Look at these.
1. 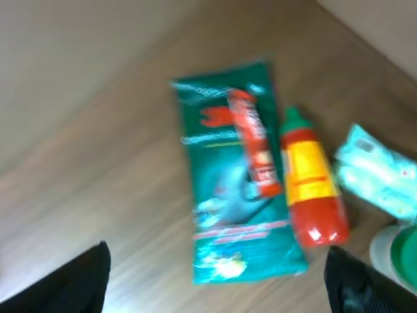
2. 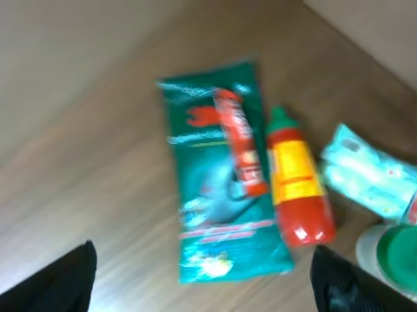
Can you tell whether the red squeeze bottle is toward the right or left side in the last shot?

right

